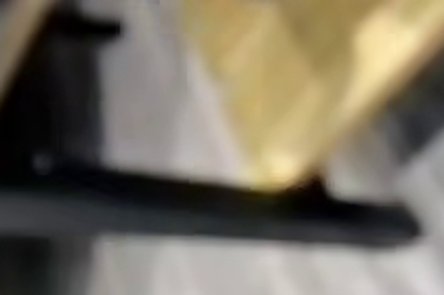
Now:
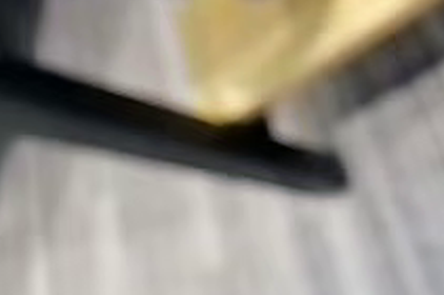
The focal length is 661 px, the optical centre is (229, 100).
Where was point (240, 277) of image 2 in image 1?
out of view
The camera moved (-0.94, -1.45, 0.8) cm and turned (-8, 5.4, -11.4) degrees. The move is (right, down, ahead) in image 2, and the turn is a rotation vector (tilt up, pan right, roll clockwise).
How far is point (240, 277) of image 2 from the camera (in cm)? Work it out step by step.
Same point in image 1: out of view, so can't triangulate
Depth by eye ~ 56.7 cm
